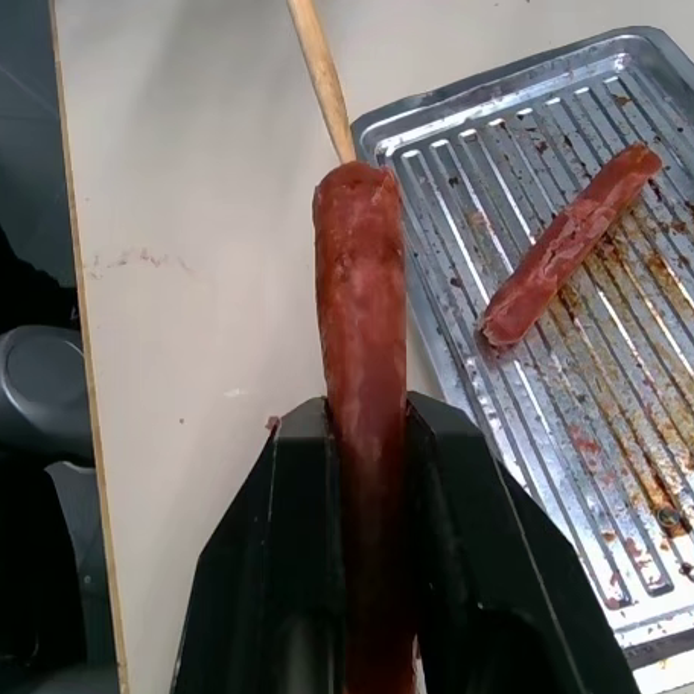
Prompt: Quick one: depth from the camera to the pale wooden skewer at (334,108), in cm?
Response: 12.3 centimeters

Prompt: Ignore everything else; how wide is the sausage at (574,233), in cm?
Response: 1.5 centimeters

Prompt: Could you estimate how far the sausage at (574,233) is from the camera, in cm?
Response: 20.0 centimeters

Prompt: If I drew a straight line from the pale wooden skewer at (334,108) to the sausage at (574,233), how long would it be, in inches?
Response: 4.4 inches

